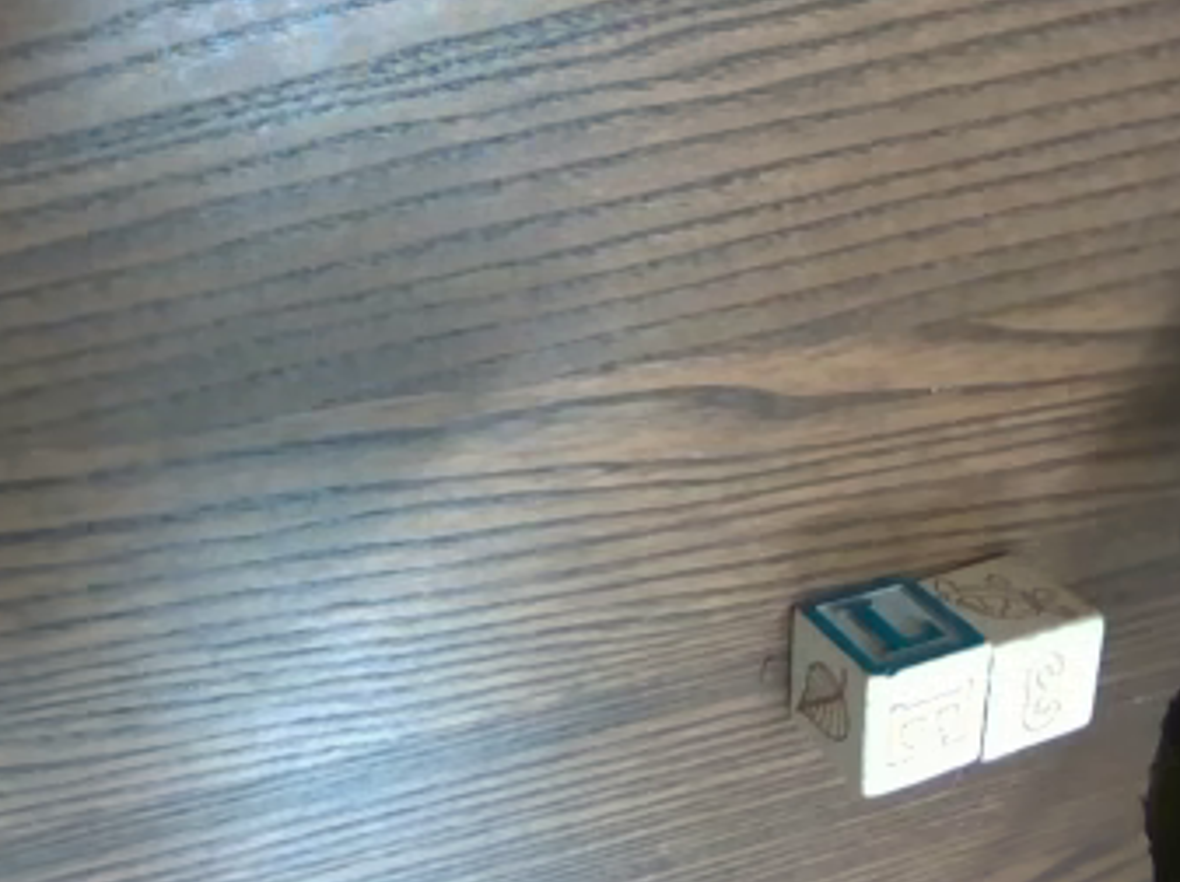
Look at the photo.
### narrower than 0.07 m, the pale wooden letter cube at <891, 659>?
Yep.

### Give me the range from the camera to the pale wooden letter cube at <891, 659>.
0.231 m.

